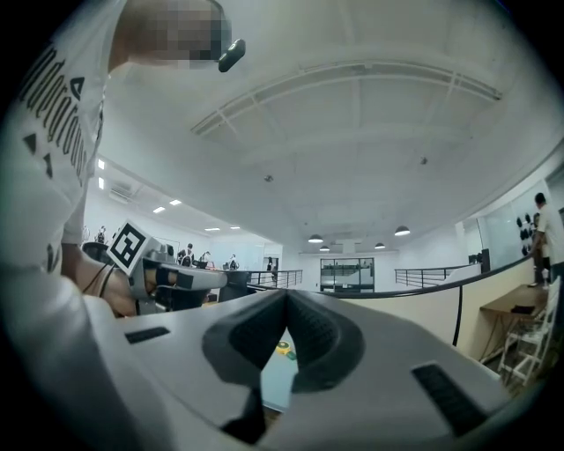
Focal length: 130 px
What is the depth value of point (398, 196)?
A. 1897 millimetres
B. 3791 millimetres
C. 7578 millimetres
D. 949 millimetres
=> B. 3791 millimetres
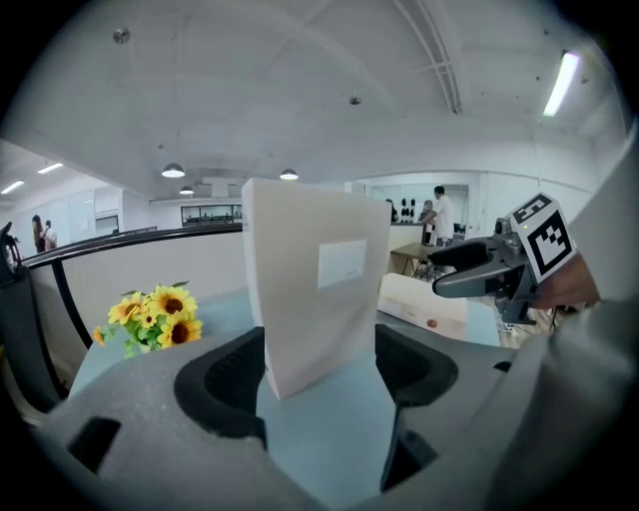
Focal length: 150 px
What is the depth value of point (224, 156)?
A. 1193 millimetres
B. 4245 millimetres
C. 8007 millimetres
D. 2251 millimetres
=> B. 4245 millimetres
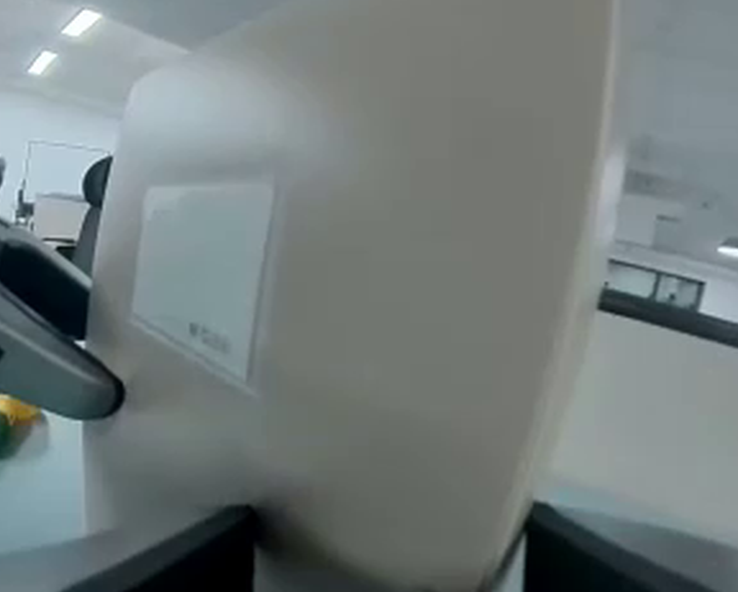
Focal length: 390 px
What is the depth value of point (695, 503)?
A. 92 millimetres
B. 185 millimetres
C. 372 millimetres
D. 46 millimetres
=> C. 372 millimetres
